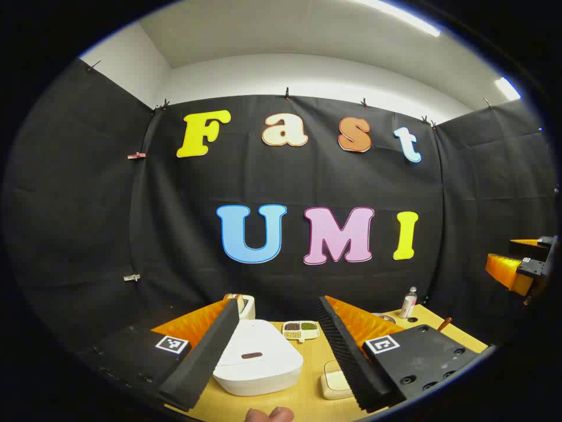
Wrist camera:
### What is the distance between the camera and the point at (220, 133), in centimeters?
Roughly 88.8 cm

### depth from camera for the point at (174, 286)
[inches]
Roughly 32.0 in

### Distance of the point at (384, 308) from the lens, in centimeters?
Roughly 83.5 cm

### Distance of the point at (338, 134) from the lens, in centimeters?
Roughly 91.3 cm

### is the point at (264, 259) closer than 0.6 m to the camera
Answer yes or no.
No

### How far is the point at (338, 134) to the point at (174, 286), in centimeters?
Roughly 128.9 cm

